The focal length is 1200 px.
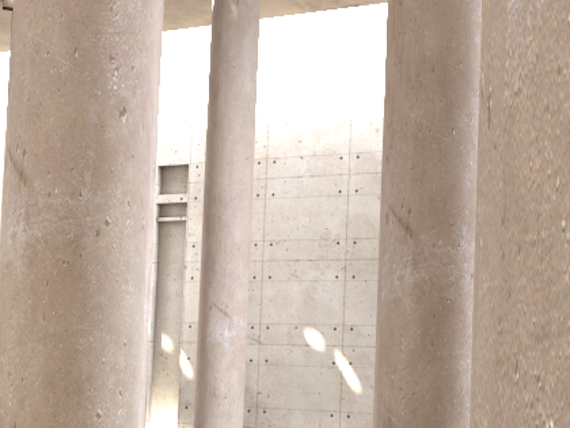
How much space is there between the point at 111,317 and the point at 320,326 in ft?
76.9

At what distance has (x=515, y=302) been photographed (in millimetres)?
1757

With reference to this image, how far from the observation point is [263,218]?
101 feet

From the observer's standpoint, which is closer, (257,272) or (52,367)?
(52,367)

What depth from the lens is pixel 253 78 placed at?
19778mm

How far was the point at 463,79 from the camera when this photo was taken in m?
7.99

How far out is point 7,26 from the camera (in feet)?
102

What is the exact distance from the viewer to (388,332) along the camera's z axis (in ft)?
26.0

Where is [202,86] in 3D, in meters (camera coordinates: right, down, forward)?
(-2.18, -3.36, 32.19)

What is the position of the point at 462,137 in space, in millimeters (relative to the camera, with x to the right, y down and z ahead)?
(1156, -492, 7940)

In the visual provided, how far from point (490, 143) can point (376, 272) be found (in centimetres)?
2726

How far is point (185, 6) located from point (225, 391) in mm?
12758

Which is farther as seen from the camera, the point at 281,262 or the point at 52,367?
the point at 281,262

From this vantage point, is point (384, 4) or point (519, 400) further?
point (384, 4)

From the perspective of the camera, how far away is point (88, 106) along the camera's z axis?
6.34 m

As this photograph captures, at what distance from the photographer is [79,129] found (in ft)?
20.7

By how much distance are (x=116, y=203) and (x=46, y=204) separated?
0.36 m

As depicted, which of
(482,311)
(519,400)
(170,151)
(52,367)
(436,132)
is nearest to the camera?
(519,400)

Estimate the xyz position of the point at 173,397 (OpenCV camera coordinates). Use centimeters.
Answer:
(-296, 484, 3152)

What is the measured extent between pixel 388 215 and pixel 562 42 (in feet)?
20.8

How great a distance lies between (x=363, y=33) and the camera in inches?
1187

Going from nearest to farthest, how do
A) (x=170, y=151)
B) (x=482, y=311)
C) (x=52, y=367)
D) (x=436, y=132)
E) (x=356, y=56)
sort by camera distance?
(x=482, y=311), (x=52, y=367), (x=436, y=132), (x=356, y=56), (x=170, y=151)

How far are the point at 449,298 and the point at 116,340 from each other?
8.09ft
